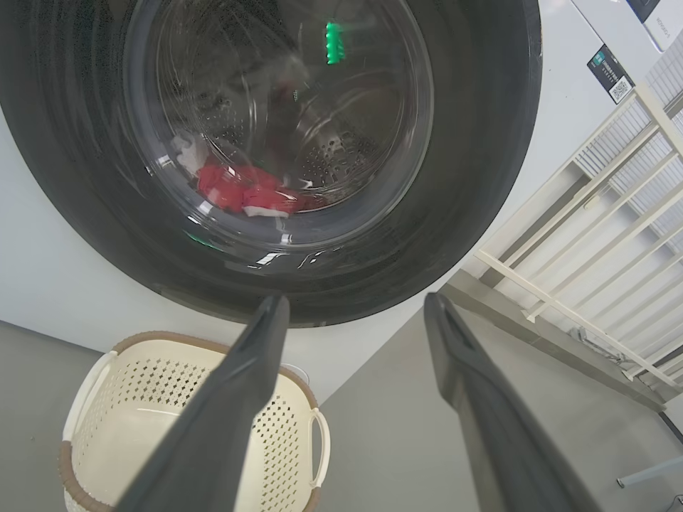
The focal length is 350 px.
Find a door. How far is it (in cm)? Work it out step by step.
Pixel: (78, 142)
Edge pixels: (26, 164), (522, 164)
Size in the image = 522 - 26 = 496 px
True size ≈ 48.5 cm
Distance from the camera = focal length × true size / size in the image = 350 × 48.5 / 496 = 34.2 cm
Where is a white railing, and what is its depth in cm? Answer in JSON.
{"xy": [666, 201], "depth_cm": 144.7}
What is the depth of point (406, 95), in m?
0.365
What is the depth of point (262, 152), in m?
0.444
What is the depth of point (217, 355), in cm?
51.3
